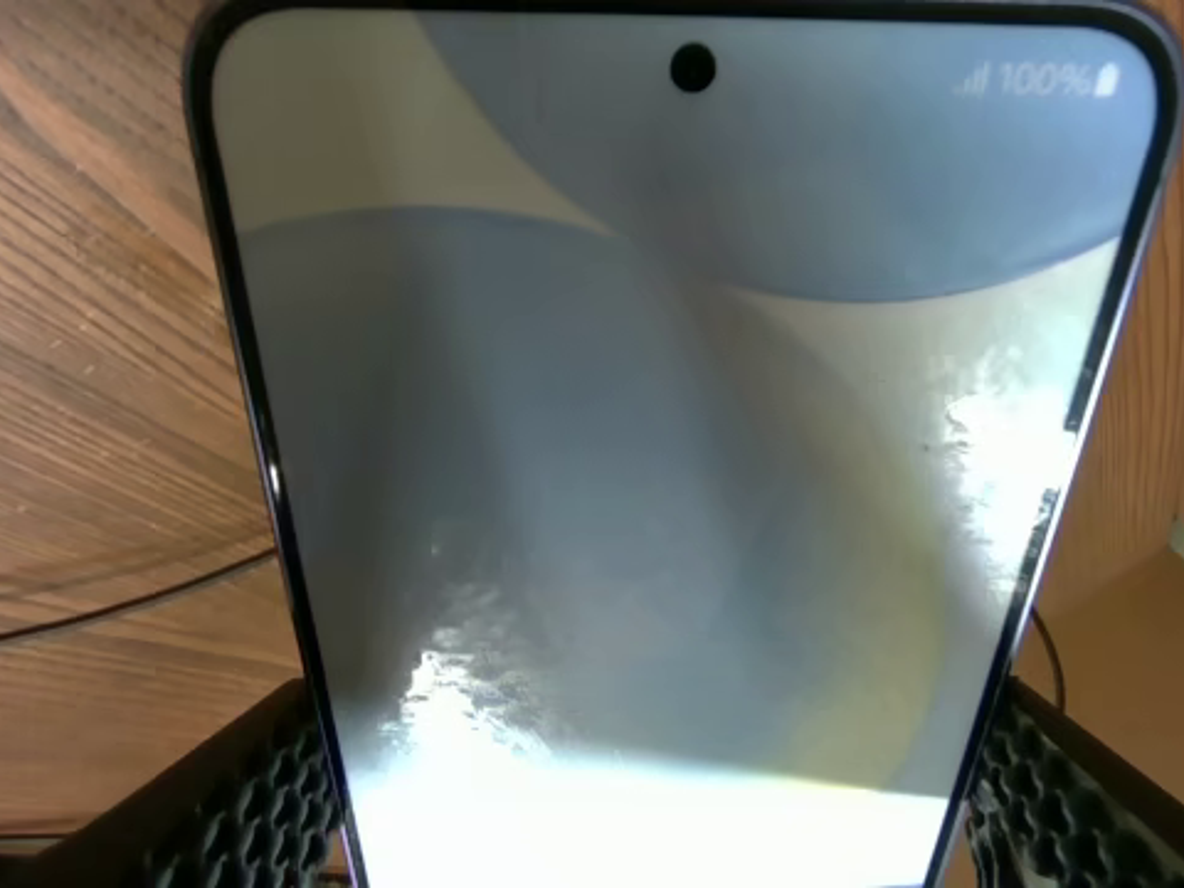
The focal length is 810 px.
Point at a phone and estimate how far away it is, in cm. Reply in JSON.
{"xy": [674, 260], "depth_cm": 6.5}
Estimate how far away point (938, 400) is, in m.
0.070
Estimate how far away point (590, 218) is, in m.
0.063
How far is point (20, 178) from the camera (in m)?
0.213
